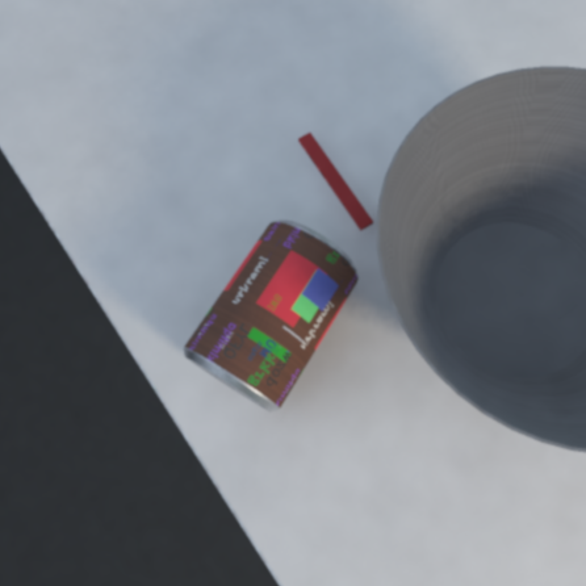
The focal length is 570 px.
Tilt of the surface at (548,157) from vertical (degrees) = 25
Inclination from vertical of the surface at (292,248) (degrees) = 82
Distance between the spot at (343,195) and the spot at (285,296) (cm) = 13.0
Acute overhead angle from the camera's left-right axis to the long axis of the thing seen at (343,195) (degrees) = 59
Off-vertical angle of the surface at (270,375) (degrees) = 48
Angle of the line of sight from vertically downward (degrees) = 17
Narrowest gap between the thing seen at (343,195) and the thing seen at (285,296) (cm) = 4.3
